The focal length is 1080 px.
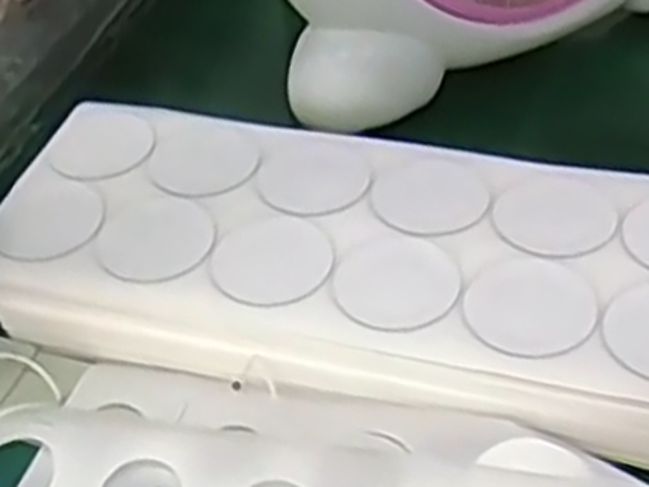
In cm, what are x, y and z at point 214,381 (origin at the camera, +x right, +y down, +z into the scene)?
(-4.0, 5.0, 38.5)

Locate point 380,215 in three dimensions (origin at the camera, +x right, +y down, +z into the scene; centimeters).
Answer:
(2.1, -1.0, 39.9)

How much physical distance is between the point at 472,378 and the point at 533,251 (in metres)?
0.058

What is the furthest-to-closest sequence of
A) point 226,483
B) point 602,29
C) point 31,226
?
point 602,29
point 31,226
point 226,483

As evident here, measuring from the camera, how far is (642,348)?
0.344 m

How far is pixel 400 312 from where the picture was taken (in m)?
0.366

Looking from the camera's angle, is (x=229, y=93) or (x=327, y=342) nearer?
(x=327, y=342)

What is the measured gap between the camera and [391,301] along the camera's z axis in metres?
0.370

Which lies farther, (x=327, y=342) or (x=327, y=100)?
(x=327, y=100)

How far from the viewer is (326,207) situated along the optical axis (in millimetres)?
405

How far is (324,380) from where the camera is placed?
36.0 centimetres

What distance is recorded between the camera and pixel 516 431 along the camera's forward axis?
353mm

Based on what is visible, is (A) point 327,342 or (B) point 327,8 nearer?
(A) point 327,342

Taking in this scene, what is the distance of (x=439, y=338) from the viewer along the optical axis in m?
0.357

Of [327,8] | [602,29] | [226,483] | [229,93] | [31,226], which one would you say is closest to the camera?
[226,483]

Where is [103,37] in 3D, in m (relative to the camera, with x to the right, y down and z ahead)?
(-0.112, -0.104, 0.550)

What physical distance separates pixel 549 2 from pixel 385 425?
0.240 m

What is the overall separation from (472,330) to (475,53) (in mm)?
186

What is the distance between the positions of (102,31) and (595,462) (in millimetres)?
335

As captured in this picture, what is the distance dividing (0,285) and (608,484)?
0.230m

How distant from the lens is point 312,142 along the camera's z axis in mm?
434

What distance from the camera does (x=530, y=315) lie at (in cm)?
35.9

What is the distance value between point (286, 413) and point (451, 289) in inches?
2.80
